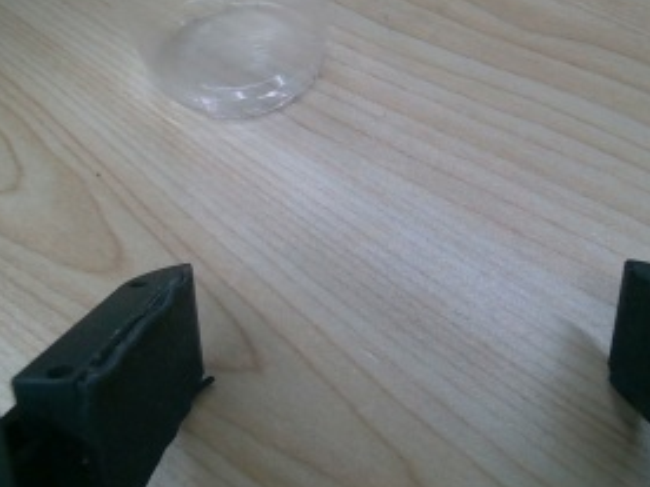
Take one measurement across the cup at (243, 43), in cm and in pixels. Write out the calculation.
True size ~ 5.4 cm
Opposite edges: (137, 43), (323, 43)
Size in pixels = 323 - 137 = 186 px
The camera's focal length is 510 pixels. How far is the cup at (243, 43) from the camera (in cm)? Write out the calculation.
Depth = focal length * true size / size in pixels = 510 * 5.4 / 186 = 14.8 cm
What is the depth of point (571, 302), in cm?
10.9
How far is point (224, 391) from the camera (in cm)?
9.9
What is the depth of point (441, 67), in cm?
14.3
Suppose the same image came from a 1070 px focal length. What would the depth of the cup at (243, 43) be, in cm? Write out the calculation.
Depth = focal length * true size / size in pixels = 1070 * 5.4 / 186 = 31.1 cm
